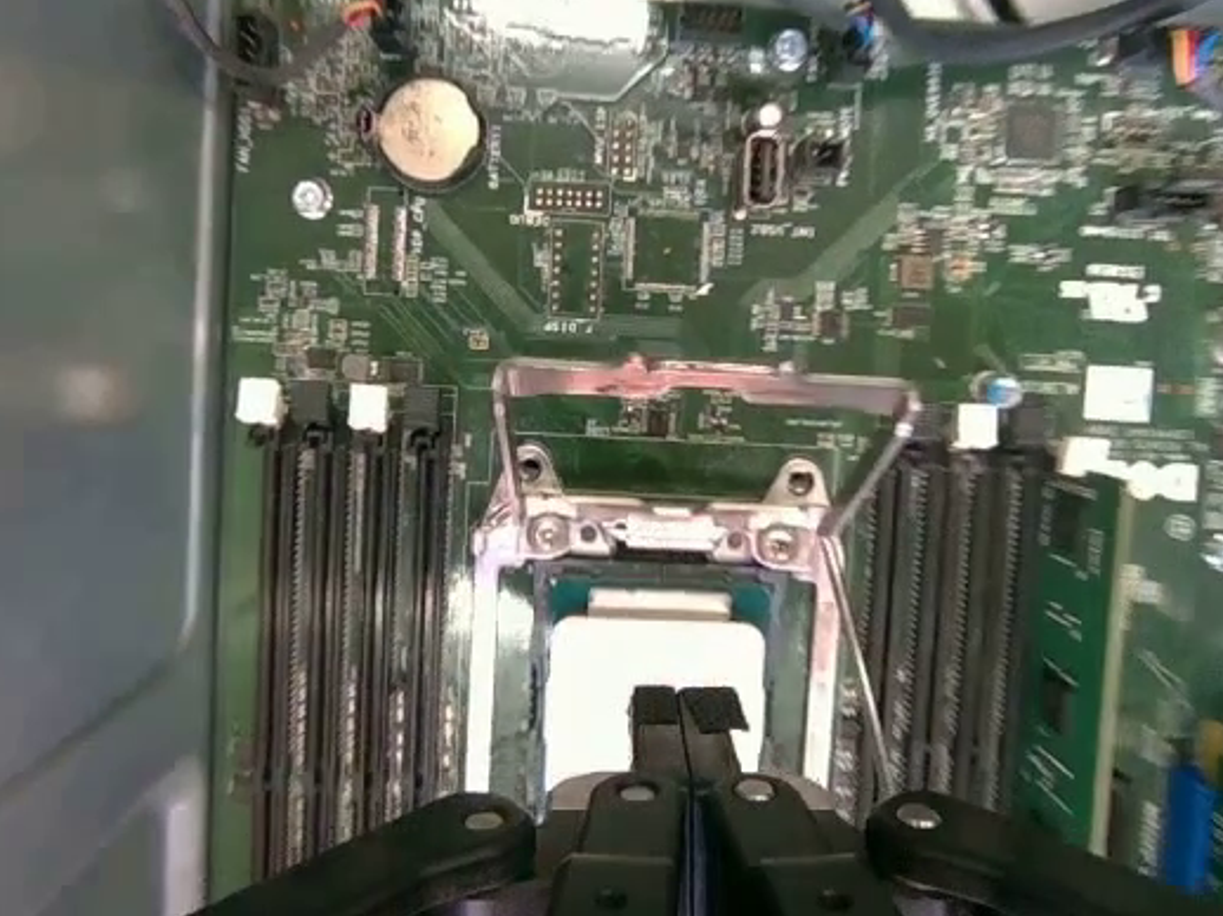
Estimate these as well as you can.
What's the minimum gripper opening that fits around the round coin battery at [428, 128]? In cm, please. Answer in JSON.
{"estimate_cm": 2.1}
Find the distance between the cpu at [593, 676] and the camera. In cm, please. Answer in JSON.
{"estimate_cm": 18.9}
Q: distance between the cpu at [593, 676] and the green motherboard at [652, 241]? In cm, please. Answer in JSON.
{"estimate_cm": 8.9}
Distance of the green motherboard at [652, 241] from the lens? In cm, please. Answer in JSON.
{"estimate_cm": 19.4}
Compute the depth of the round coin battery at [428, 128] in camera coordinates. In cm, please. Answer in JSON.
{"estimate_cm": 18.5}
